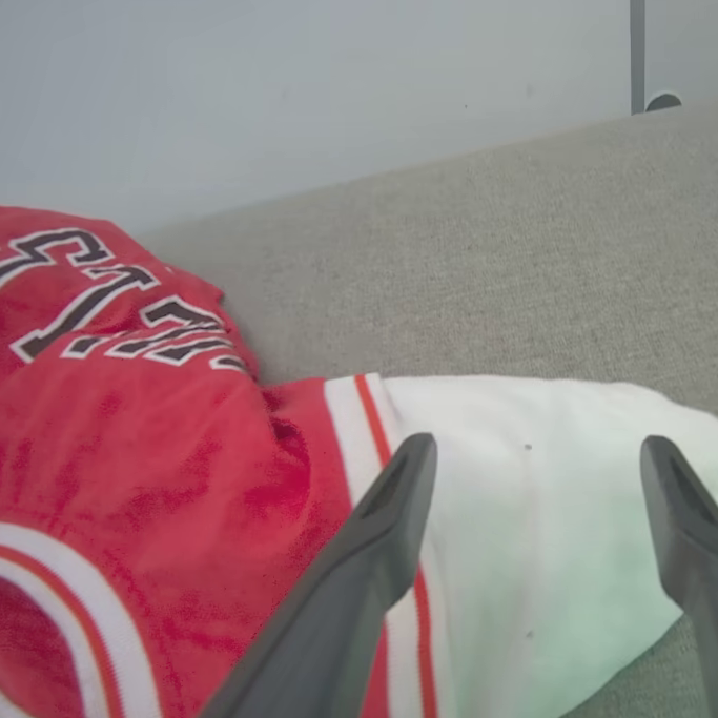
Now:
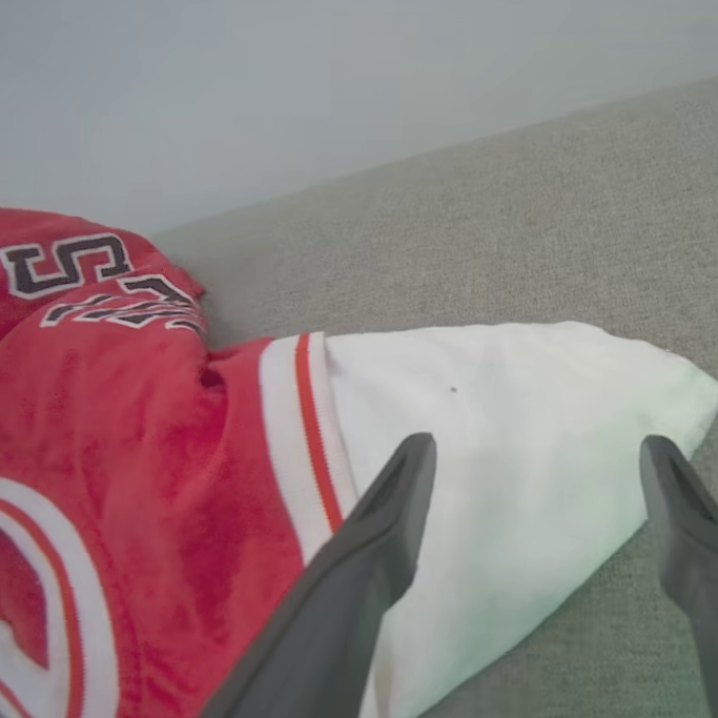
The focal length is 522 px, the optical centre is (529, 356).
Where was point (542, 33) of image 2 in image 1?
[385, 89]
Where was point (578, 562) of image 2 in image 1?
hidden
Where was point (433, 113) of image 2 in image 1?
[284, 159]
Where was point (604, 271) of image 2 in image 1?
[391, 320]
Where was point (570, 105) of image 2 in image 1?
[417, 154]
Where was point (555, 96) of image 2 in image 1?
[402, 145]
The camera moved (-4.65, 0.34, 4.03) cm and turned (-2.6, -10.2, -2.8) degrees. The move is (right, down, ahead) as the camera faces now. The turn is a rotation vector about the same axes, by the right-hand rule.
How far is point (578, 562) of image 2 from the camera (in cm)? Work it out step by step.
Match in image 1: hidden, so can't triangulate
Depth ≈ 13.2 cm
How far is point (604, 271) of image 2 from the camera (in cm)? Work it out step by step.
Match in image 1: (391, 320)
Lens distortion: small
Corrected for the turn = (391, 320) rotated by (2.6, 10.2, 2.8) degrees = (489, 293)
Parallax in x = 489 - 604 = -115 px
Pixels from centre = 489 - 529 = -40 px
Depth = (focal length * move right - pixels from centre * move ahead) / parallax = (522 * (-4.65) - (-40) * 4.03) / (-115) = (-2427.3 - (-161.2)) / (-115) = -2266.1 / (-115) = 19.7 cm
